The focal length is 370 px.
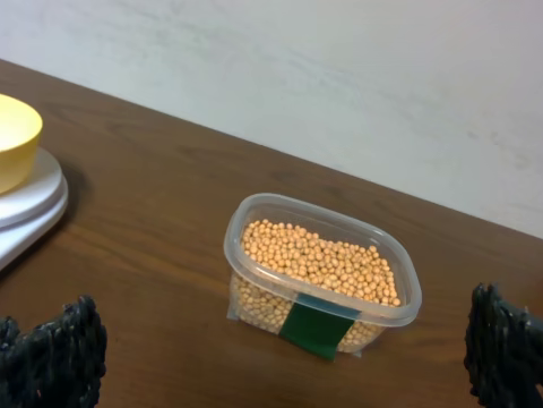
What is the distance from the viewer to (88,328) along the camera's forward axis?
0.089 m

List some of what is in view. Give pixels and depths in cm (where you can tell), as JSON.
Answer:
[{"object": "green label", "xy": [313, 326], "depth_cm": 28.2}, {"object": "clear tub", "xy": [321, 275]}, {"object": "pale wall", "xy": [372, 92], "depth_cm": 56.4}]

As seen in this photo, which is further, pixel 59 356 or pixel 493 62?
pixel 493 62

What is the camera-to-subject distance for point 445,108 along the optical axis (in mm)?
566

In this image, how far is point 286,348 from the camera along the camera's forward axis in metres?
0.293

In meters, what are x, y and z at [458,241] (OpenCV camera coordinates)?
(0.276, 0.056, 0.534)

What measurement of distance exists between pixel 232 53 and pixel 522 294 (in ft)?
1.712

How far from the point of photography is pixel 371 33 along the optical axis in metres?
0.524

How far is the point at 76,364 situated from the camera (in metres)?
0.083

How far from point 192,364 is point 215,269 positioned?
0.100m

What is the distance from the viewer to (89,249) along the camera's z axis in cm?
32.1

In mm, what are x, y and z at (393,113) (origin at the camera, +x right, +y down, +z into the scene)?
(193, -142, 577)

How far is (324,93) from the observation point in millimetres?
571

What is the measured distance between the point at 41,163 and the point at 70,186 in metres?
0.058

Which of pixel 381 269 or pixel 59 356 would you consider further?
pixel 381 269

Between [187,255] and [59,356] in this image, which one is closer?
[59,356]

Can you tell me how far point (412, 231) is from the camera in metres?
0.519

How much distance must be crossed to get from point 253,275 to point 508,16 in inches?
20.66
